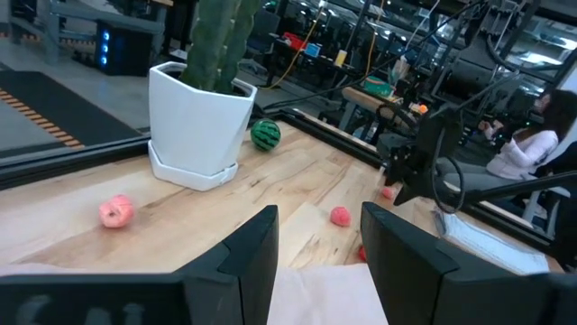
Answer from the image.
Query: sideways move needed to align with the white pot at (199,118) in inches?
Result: left 4.8
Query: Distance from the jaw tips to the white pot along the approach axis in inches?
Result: 10.0
